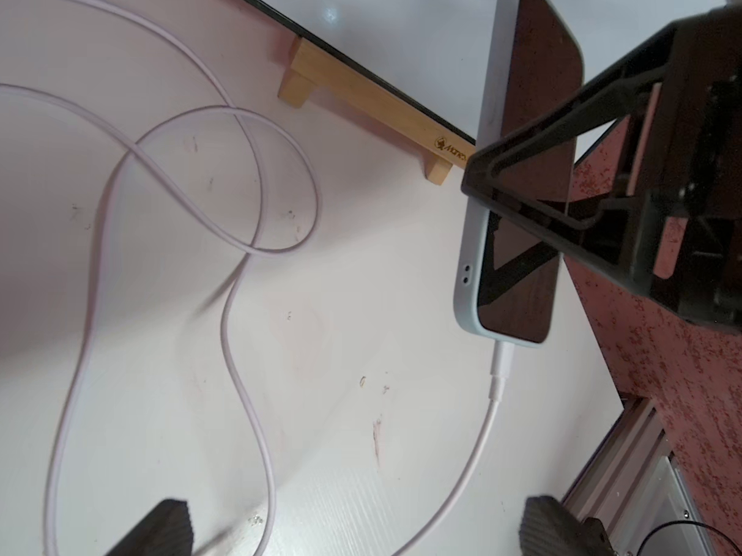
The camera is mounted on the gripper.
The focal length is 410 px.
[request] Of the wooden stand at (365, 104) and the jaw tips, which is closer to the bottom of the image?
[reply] The jaw tips are closer to the bottom edge than the wooden stand at (365, 104).
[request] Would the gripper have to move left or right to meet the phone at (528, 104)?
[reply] Right for the phone at (528, 104).
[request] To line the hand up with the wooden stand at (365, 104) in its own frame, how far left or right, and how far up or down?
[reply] You'd move 0.007 meters to the right and 0.060 meters up.
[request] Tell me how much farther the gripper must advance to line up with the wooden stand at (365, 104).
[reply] Still 0.276 meters.
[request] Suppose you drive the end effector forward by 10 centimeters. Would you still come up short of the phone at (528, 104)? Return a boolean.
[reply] true
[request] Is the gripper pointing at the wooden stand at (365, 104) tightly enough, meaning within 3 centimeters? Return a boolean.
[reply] false
